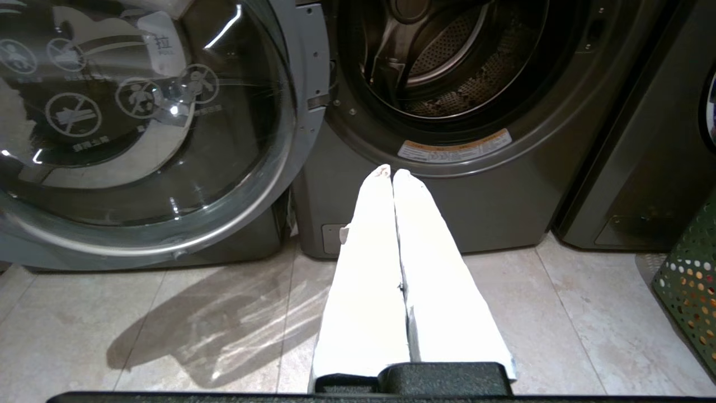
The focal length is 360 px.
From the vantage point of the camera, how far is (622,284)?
2.991 feet

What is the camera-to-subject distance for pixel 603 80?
0.672 m

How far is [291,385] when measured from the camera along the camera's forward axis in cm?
73.8

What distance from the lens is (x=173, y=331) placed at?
833mm

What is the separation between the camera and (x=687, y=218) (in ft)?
2.886

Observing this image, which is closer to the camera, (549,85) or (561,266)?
(549,85)

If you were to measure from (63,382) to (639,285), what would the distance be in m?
1.343

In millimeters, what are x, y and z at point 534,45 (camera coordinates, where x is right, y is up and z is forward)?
(359, 322, 733)

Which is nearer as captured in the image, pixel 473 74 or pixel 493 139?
pixel 493 139

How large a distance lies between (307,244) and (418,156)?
36.5cm

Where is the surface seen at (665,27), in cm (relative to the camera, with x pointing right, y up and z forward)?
(54.5, 31.3, 63.9)

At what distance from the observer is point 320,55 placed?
55.2 centimetres

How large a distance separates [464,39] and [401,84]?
0.234 metres

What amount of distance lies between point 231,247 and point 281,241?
127mm

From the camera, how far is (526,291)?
90.1 centimetres

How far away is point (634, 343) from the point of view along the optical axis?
79.7cm

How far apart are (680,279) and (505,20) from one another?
30.86 inches

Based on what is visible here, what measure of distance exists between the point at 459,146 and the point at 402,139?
0.125 metres

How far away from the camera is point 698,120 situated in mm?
705

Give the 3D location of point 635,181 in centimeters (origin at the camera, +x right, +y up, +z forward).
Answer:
(63.0, 5.2, 81.5)
